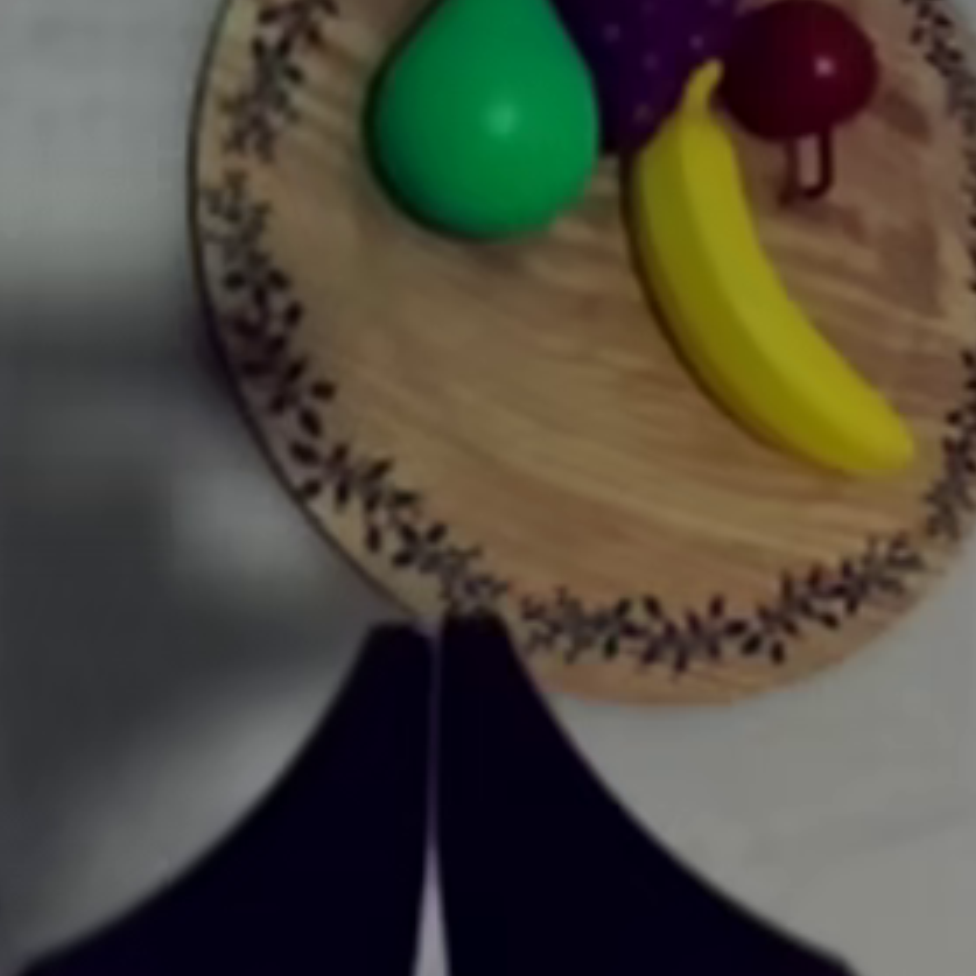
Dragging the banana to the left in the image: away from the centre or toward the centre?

Toward the centre

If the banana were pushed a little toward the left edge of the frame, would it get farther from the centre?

No

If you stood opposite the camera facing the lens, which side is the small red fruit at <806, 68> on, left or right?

Left

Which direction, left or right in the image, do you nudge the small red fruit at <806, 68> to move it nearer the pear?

Left

